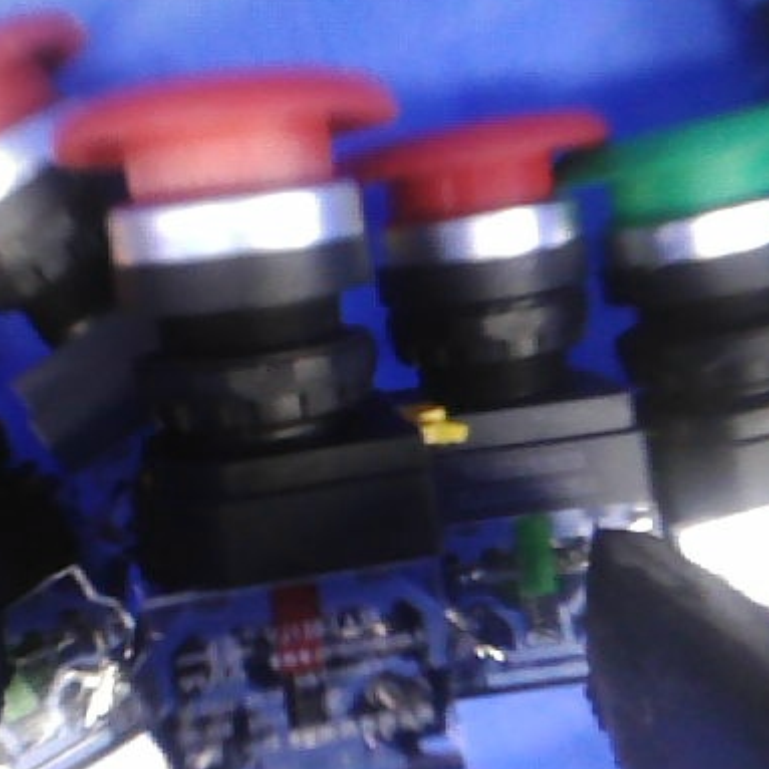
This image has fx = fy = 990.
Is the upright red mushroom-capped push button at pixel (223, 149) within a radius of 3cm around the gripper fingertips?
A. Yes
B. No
B.
